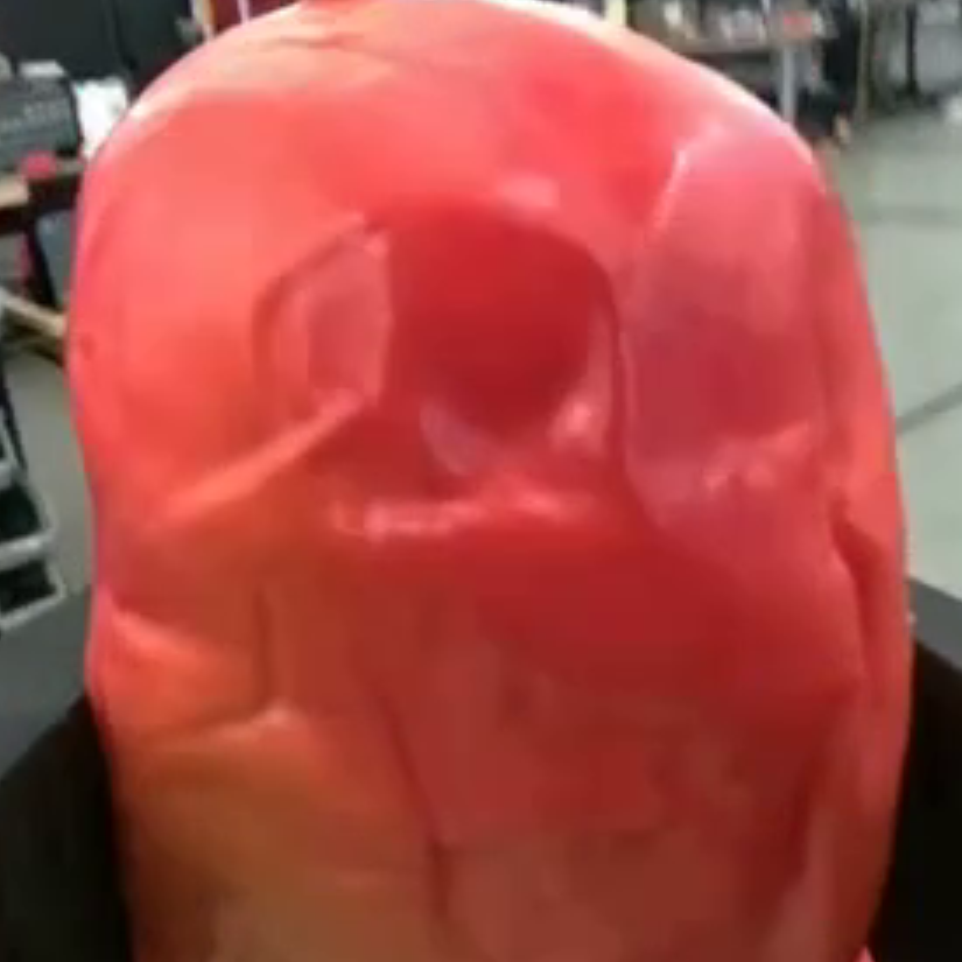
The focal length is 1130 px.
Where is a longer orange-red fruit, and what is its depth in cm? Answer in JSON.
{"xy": [491, 446], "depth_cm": 7.0}
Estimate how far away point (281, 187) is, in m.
0.073
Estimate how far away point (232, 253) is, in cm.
7.3
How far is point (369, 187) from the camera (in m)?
0.071
